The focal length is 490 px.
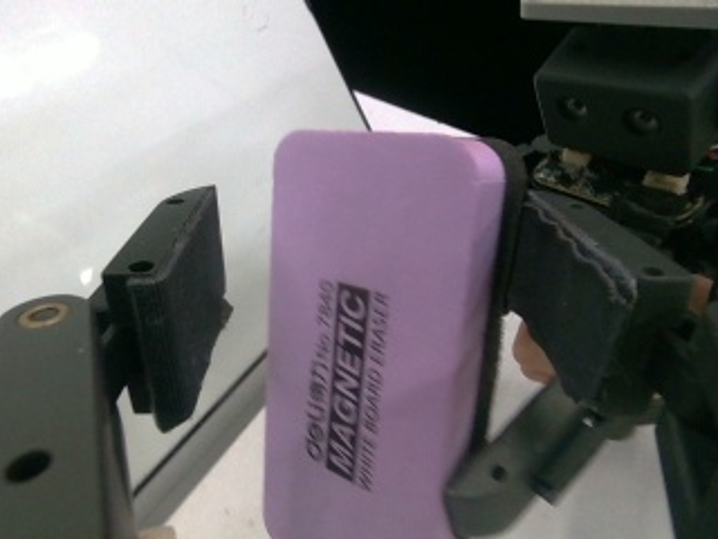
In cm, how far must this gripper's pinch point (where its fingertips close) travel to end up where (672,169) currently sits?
9.4

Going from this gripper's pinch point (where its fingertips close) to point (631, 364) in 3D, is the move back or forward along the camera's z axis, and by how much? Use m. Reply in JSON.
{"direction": "back", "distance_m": 0.035}

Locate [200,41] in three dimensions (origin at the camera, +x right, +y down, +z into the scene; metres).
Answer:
(-0.076, -0.109, 0.228)

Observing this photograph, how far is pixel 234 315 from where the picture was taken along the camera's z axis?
0.222 m

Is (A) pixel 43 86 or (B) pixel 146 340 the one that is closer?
(B) pixel 146 340

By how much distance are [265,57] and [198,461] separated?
206 mm

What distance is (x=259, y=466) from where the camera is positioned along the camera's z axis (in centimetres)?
22.1

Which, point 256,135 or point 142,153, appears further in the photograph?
point 256,135

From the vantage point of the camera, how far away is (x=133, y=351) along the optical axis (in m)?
0.074

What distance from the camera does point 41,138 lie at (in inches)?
6.74

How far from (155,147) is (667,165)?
186 mm

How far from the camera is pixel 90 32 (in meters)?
0.189

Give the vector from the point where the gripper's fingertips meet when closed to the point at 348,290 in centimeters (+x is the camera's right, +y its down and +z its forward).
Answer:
(-0.3, 0.9, 0.3)

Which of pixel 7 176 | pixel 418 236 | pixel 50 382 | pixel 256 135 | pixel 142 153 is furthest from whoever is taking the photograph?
pixel 256 135

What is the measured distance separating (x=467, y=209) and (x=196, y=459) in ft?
0.615

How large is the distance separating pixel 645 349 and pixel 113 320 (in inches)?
3.11

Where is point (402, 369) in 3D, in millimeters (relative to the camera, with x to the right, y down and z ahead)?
(10, 22, 108)

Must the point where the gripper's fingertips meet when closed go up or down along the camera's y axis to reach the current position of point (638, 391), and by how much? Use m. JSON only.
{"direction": "down", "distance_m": 0.023}

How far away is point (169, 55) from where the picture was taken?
0.706 ft

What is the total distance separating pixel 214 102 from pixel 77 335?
0.623 feet

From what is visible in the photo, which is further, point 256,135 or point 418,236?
point 256,135

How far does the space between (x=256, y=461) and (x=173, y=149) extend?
0.146m

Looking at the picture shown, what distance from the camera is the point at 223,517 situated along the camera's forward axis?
20.3 cm

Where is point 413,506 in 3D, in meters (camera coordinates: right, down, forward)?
(0.012, 0.051, 0.106)

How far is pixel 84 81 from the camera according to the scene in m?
0.185

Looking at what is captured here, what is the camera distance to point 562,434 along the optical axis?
0.367 ft

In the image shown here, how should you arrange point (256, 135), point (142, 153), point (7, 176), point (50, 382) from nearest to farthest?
1. point (50, 382)
2. point (7, 176)
3. point (142, 153)
4. point (256, 135)
